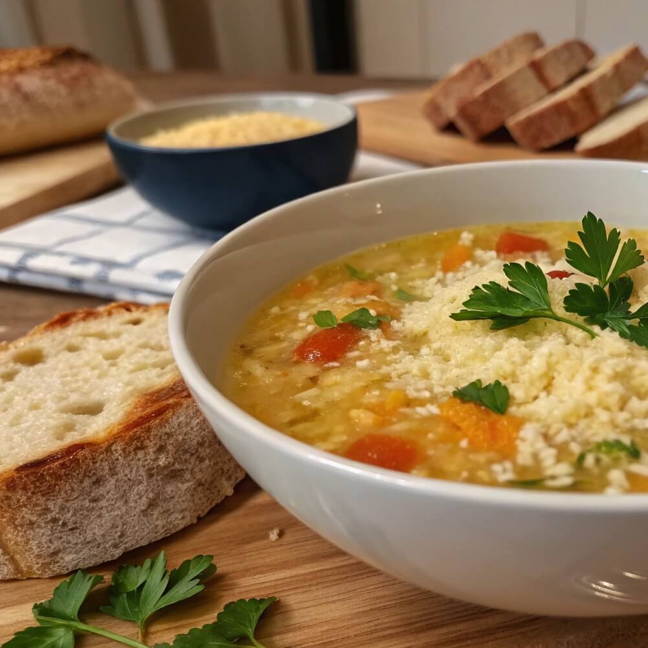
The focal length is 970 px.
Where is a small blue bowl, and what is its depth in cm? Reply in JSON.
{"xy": [235, 168], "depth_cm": 38.7}
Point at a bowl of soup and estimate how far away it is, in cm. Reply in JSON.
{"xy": [583, 379], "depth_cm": 21.8}
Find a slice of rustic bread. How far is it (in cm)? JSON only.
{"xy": [57, 452], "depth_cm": 25.2}
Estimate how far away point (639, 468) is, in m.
0.205
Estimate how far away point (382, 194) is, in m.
0.310
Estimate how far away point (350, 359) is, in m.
0.254
